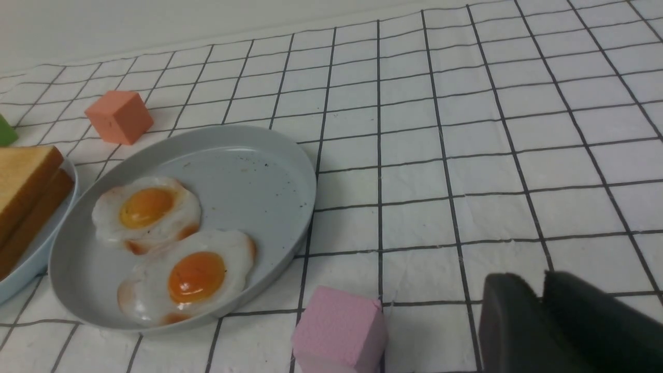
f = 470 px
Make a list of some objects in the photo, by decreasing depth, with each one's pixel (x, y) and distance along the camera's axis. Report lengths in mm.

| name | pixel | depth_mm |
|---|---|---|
| green cube | [8, 135] | 472 |
| orange cube | [118, 117] | 417 |
| gray plate | [258, 182] | 361 |
| toast bread slice | [25, 172] | 358 |
| fried egg | [146, 213] | 346 |
| light blue plate | [34, 260] | 323 |
| fried egg | [201, 272] | 296 |
| pink cube | [337, 331] | 220 |

